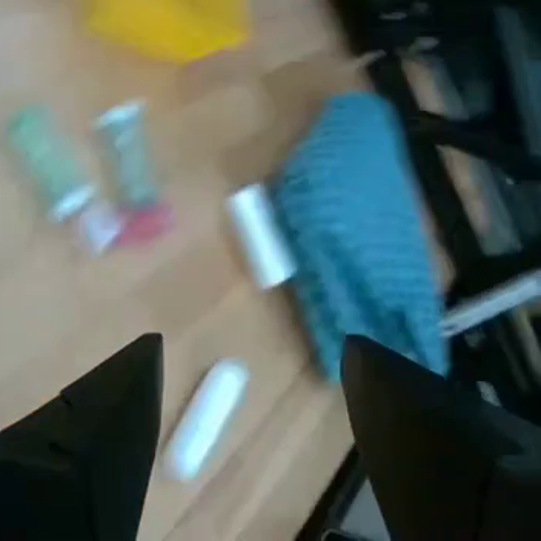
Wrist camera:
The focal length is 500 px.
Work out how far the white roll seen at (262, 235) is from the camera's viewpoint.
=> 40.3 centimeters
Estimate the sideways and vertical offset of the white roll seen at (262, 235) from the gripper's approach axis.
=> 3.7 centimeters right, 5.6 centimeters down
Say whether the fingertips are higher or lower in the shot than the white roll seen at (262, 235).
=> lower
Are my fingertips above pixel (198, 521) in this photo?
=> yes
